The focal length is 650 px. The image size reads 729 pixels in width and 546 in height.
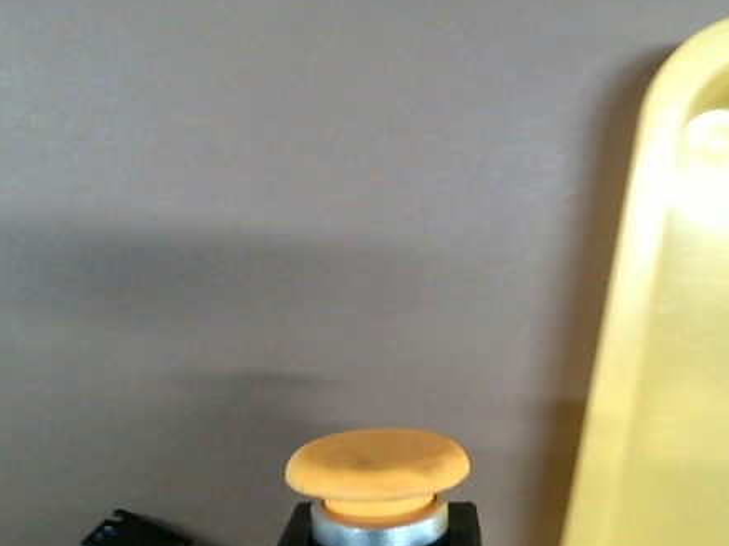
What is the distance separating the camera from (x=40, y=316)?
24.5 centimetres

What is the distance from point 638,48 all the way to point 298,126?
0.123 m

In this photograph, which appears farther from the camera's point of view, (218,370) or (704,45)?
(218,370)

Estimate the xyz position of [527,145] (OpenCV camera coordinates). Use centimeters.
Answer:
(5.8, -4.5, 22.6)

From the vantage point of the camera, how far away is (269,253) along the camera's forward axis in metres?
0.236

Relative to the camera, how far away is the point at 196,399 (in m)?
0.243

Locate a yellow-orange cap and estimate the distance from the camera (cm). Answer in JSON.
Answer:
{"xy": [377, 467], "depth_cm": 13.0}

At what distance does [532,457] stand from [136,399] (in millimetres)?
149

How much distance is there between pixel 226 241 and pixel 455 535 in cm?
14.0

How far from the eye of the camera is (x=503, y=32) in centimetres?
22.4

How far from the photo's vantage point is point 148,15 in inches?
9.19

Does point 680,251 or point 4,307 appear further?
point 4,307

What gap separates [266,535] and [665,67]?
0.216 metres

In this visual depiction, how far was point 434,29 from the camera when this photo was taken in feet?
0.742

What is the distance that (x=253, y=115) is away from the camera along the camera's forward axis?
0.765 feet

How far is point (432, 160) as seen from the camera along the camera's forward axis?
0.229 m

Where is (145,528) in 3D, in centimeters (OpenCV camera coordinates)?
(-8.2, 9.6, 24.5)

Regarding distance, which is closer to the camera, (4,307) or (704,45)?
(704,45)
